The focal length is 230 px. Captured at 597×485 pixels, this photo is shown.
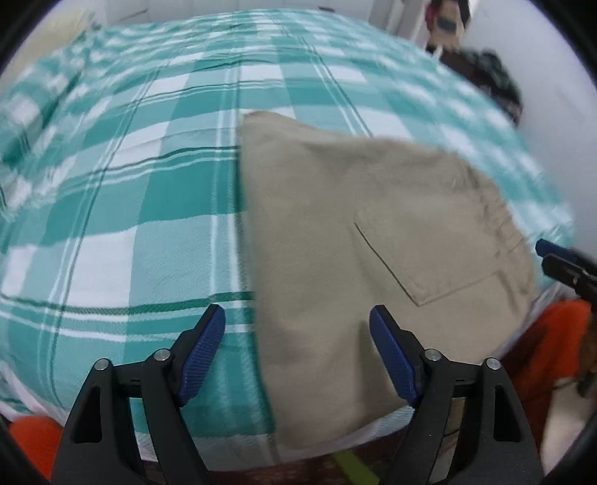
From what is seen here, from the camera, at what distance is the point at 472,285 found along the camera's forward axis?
0.146 metres

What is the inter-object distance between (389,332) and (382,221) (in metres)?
0.097

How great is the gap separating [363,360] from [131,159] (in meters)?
0.284

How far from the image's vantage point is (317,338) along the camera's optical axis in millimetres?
122

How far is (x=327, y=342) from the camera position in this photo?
12.1cm

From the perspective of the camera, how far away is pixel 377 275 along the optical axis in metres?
0.146

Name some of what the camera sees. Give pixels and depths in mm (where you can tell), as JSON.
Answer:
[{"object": "tan pants", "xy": [358, 239], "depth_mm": 156}, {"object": "orange garment", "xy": [552, 343]}]

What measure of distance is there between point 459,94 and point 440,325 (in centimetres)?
68.7

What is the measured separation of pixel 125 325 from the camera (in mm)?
118

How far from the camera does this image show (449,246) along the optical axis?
161mm

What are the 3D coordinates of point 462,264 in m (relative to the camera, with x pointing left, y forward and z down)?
(-0.140, 0.154, 0.015)

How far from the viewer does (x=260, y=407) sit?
109 millimetres

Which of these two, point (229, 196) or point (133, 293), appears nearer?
point (133, 293)

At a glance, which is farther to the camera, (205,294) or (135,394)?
(205,294)

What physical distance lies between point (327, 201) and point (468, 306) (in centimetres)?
13.9

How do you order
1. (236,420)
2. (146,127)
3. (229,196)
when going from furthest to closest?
(146,127)
(229,196)
(236,420)

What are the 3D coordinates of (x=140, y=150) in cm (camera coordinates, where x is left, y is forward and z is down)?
(17.4, 20.1, -10.8)

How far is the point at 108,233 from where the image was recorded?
0.505 ft
